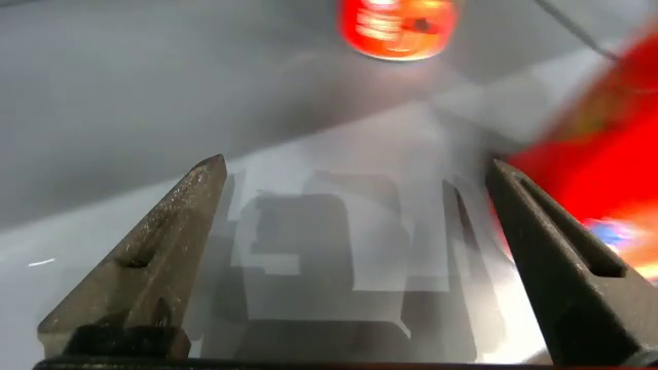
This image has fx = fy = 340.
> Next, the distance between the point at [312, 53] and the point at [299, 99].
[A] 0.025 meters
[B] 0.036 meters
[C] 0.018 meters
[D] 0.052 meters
B
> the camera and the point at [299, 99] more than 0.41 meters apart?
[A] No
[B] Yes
A
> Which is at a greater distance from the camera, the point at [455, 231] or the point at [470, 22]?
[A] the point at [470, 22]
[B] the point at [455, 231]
A
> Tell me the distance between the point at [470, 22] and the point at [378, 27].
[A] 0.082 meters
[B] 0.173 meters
A
